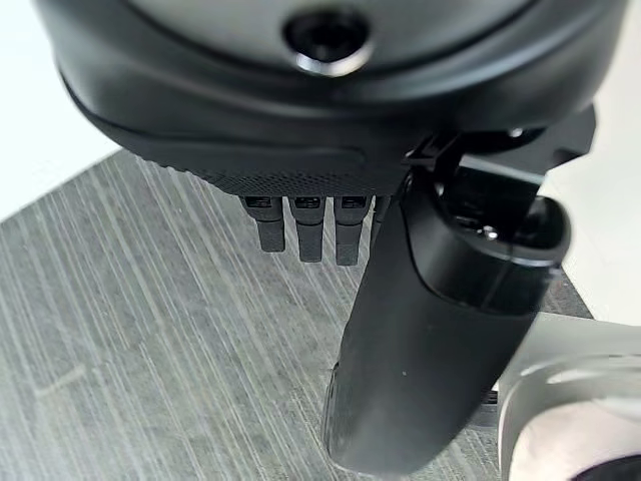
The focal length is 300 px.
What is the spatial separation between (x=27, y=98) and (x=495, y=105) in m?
0.72

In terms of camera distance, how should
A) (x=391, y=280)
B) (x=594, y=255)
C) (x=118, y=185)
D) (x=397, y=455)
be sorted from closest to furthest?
(x=391, y=280) < (x=397, y=455) < (x=594, y=255) < (x=118, y=185)

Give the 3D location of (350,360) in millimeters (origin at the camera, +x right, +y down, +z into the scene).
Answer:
(4, 32, 89)

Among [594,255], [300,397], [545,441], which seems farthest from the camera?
[300,397]

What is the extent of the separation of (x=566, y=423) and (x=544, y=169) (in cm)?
11.1

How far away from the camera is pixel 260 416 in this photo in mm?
578

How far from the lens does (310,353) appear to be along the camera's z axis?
1.909 feet

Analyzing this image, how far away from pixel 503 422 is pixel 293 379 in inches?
19.61

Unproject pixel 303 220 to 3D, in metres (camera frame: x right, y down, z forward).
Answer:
(-0.014, -0.014, 0.139)

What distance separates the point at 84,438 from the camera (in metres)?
0.59

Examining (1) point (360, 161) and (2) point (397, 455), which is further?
(2) point (397, 455)

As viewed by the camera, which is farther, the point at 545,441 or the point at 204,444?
the point at 204,444

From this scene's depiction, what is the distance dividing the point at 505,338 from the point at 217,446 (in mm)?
676

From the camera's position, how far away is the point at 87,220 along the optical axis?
649 mm

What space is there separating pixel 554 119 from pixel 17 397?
0.95 m

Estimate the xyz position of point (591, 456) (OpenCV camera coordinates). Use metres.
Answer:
(0.094, 0.075, 0.109)

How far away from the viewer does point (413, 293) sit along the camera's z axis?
0.211 ft

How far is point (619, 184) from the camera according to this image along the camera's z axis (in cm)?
37.1

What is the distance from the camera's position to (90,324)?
0.62m

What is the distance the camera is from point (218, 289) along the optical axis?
61.0cm

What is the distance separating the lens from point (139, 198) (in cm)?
64.5

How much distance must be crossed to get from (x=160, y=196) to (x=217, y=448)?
1.693 ft

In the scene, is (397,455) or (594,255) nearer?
(397,455)
